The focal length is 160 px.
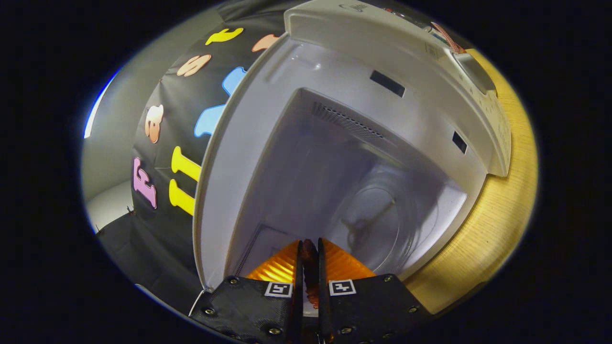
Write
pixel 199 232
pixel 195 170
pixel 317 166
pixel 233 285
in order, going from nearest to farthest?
pixel 233 285 < pixel 199 232 < pixel 317 166 < pixel 195 170

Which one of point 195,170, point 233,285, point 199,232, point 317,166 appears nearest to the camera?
point 233,285

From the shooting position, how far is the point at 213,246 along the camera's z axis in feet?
0.287

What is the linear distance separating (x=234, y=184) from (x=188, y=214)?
0.706m

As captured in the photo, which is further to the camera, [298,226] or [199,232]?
[298,226]

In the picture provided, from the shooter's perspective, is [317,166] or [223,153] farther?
[317,166]

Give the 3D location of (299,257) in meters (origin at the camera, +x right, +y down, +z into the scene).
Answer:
(-0.009, 0.069, 0.105)

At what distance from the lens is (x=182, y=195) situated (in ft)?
1.689

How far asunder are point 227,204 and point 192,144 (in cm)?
60.4

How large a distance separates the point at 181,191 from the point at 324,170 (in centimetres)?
63.3

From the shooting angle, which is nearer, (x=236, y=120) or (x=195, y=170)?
(x=236, y=120)

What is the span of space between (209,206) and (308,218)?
0.959 feet

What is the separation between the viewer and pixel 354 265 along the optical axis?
9.2 cm

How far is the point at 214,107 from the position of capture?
1.478 ft

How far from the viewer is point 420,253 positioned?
0.383 feet

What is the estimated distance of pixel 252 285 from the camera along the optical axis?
61mm

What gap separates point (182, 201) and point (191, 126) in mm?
377

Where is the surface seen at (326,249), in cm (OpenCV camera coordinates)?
(1.3, 6.8, 11.7)

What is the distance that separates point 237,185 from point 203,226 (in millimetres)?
46

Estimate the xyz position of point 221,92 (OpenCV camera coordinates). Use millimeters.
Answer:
(-344, -374, 439)

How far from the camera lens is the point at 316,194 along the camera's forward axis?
338mm

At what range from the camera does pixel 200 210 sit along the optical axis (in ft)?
0.258

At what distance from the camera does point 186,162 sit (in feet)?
1.609
